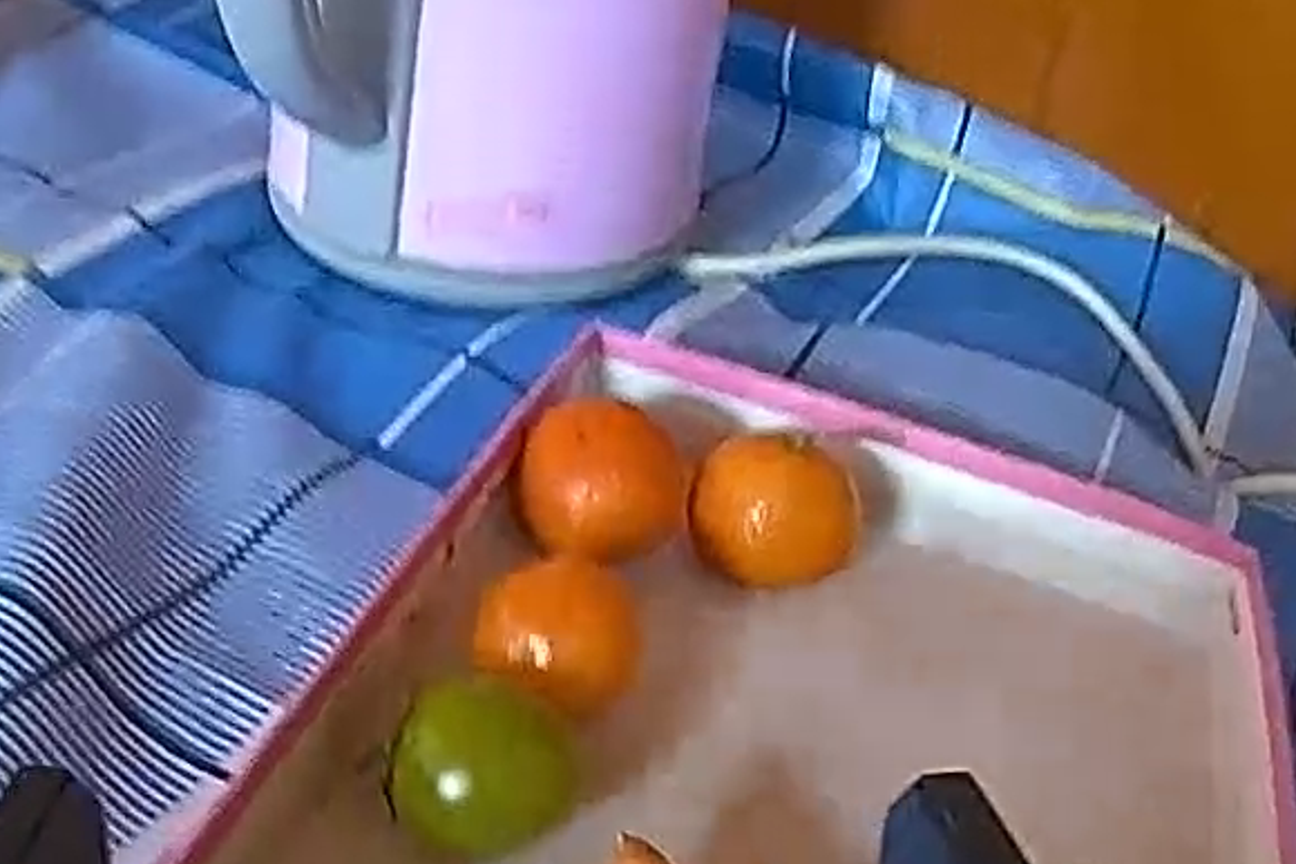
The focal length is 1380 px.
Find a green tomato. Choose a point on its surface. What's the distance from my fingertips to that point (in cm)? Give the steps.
Where the fingertips would meet: pixel (487, 778), depth ≈ 13.1 cm
Green tomato: pixel (481, 764), depth ≈ 23.4 cm
Forward = object depth - fingertip depth = 23.4 - 13.1 = 10.3 cm
Right of the fingertips ≈ -0.1 cm
Down from the fingertips ≈ 2.5 cm
Distance = sqrt(forward^2 + right^2 + down^2) = sqrt(10.3^2 + (-0.1)^2 + 2.5^2) = 10.6 cm
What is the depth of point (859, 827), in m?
0.26
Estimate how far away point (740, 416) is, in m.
0.35
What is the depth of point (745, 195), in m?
0.51
